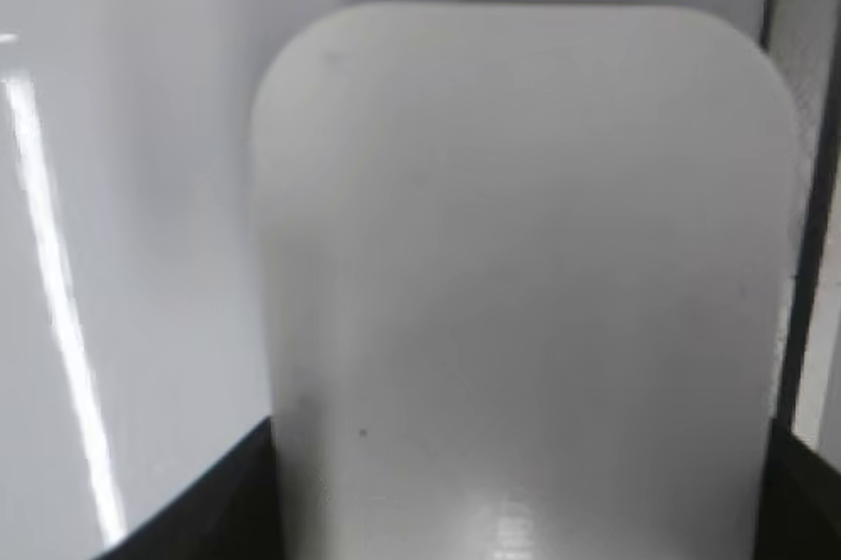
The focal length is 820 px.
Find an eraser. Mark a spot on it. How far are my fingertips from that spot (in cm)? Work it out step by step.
Where the fingertips would meet: at (513, 467), depth ≈ 12.1 cm
Eraser: at (518, 359), depth ≈ 9.7 cm
Ahead = object depth - fingertip depth = 9.7 - 12.1 = -2.4 cm
Right of the fingertips ≈ 0.1 cm
Down from the fingertips ≈ -1.8 cm
Total distance = sqrt(ahead^2 + right^2 + down^2) = sqrt((-2.4)^2 + 0.1^2 + (-1.8)^2) = 3.0 cm
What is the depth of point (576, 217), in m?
0.093
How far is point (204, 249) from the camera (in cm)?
14.4
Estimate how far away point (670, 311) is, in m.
0.096
